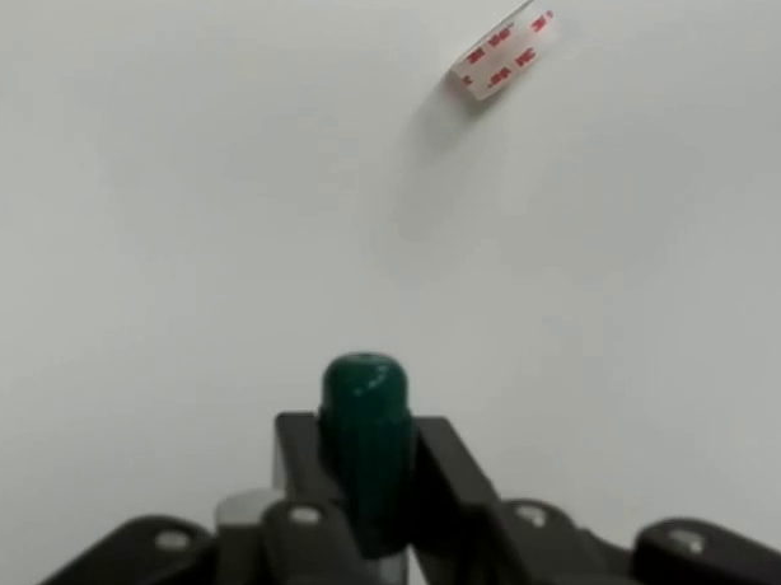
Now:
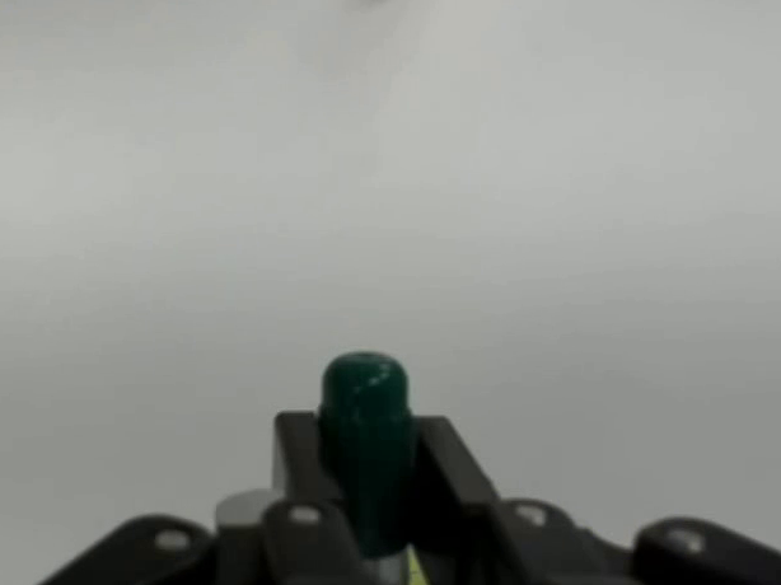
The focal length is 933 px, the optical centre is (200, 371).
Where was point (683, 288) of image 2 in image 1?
[748, 369]
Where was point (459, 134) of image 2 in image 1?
[528, 266]
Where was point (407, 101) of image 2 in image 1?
[477, 245]
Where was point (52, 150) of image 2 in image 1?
[166, 362]
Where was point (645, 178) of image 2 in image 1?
[707, 271]
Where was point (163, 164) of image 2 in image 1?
[264, 354]
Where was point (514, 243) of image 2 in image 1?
[587, 360]
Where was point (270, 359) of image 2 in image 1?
hidden
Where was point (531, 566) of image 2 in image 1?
on the gripper
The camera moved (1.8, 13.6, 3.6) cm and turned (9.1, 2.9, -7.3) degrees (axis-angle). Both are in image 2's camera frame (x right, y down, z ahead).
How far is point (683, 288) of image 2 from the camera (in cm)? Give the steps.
Same point in image 1: (748, 369)
Lens distortion: small
Corrected for the turn = (748, 369) rotated by (-9.1, -2.9, 7.3) degrees = (682, 583)
Disparity in y = 583 − 288 = 295 px
Pixels from centre = 583 − 371 = 212 px
Depth = (focal length × move down − pixels from centre × move ahead) / disparity = (933 × 13.6 − 212 × 3.6) / 295 = (12688.8 − 763.2) / 295 = 11925.6 / 295 = 40.4 cm
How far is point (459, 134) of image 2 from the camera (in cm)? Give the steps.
Same point in image 1: (528, 266)
Lens distortion: small
Corrected for the turn = (528, 266) rotated by (-9.1, -2.9, 7.3) degrees = (476, 454)
Disparity in y = 454 − 134 = 320 px
Pixels from centre = 454 − 371 = 83 px
Depth = (focal length × move down − pixels from centre × move ahead) / disparity = (933 × 13.6 − 83 × 3.6) / 320 = (12688.8 − 298.8) / 320 = 12390 / 320 = 38.7 cm
